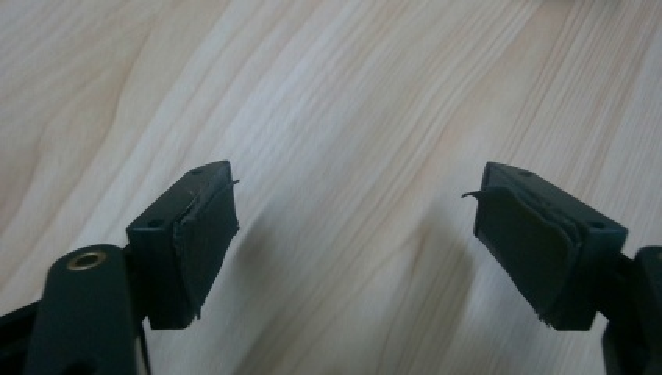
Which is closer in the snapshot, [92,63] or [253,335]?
[253,335]

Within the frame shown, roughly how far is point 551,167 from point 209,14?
0.149m

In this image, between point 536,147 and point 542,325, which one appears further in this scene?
point 536,147

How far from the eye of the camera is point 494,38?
14.2 cm

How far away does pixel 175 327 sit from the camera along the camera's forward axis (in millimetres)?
69

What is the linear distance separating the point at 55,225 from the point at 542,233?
0.463ft

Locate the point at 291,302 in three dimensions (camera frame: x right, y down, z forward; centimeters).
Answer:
(-1.2, 3.5, 10.3)

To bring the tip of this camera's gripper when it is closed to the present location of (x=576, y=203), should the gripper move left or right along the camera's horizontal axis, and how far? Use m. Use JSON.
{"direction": "right", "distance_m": 0.043}

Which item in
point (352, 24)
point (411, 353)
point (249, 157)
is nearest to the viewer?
point (411, 353)

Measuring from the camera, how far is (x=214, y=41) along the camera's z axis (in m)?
0.138

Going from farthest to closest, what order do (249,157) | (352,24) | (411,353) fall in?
(352,24) > (249,157) > (411,353)

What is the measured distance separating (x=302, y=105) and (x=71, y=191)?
85 mm

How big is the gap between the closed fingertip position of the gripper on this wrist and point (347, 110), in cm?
3.5

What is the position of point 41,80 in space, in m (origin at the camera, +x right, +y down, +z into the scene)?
(-0.113, -0.042, 0.131)

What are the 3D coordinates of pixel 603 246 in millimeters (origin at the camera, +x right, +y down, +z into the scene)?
(52, 11, 64)

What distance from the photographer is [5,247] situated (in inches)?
4.24

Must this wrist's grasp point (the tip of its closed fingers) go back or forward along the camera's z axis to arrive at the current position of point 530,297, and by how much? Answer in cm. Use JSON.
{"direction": "back", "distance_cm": 3.4}

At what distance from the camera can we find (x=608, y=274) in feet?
0.213

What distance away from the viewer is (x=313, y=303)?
0.339 ft

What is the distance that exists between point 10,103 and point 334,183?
12.6 cm

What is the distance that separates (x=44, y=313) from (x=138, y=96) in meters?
0.099

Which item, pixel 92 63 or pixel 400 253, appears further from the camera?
pixel 92 63

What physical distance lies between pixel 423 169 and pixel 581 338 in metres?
0.070

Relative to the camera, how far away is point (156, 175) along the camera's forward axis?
117mm

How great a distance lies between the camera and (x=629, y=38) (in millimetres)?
143

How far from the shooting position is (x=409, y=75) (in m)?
0.134

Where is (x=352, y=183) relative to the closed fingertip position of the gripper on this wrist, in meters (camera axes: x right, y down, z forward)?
(-0.003, -0.003, 0.006)
